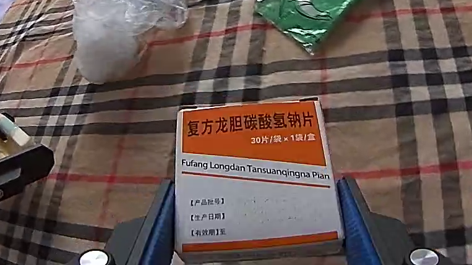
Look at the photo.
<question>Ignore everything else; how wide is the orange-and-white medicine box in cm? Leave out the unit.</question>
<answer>4.8</answer>
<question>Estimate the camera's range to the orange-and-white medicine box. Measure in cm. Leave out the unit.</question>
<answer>11.1</answer>
